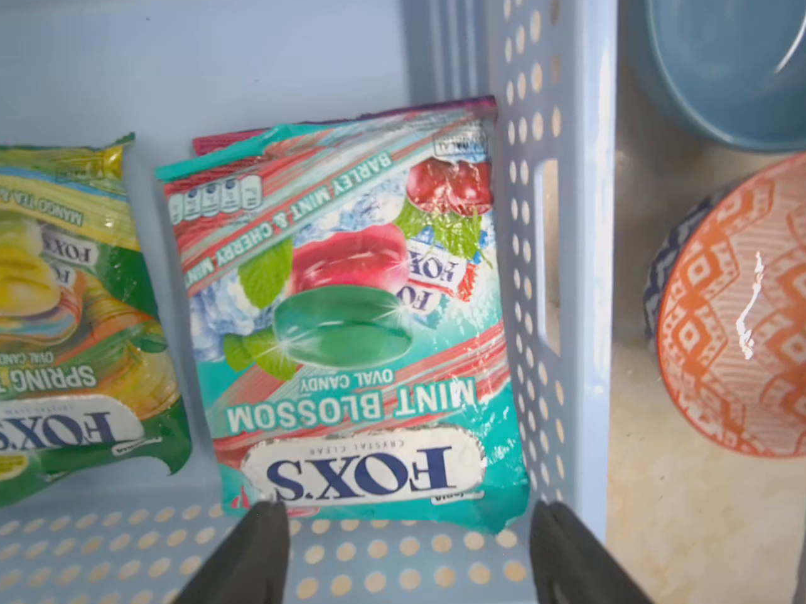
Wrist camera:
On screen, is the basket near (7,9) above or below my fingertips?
Above

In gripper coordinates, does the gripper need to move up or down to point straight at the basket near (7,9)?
Up

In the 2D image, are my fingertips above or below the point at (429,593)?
Above

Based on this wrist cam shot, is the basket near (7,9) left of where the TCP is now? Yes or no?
Yes

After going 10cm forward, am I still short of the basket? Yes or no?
Yes

